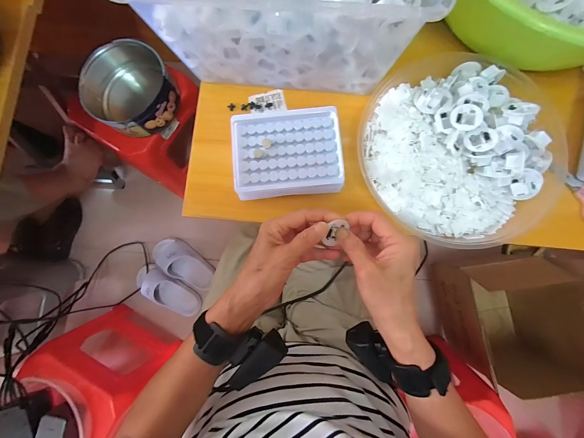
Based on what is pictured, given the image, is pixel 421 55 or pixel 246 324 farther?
pixel 421 55

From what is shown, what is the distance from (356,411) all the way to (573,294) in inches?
24.43

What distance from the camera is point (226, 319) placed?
24.8 centimetres

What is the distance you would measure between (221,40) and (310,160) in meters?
0.16

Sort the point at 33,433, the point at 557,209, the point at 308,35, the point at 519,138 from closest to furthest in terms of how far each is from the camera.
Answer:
the point at 308,35 → the point at 519,138 → the point at 557,209 → the point at 33,433

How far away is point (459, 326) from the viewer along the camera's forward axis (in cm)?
67.5

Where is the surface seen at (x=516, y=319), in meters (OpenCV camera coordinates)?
(0.653, 0.292, 0.742)

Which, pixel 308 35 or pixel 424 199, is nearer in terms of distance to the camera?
pixel 308 35

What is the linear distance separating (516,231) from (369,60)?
25.6 cm

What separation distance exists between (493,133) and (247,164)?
0.29m

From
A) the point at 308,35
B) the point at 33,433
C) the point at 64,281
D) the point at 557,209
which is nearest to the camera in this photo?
the point at 308,35

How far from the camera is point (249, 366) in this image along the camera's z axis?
265 mm

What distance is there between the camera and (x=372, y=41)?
250 mm

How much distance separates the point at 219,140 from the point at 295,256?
209mm

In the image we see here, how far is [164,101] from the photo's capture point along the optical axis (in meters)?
0.57

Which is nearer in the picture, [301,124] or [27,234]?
[301,124]

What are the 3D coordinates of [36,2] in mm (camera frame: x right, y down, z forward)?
(-405, -344, 405)

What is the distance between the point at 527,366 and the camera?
69.8 cm

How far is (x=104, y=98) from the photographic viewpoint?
2.052 feet

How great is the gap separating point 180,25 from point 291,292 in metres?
0.40

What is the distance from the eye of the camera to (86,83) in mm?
581

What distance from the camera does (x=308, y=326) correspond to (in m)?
0.41

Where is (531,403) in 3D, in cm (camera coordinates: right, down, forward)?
(75.5, 58.2, 80.4)
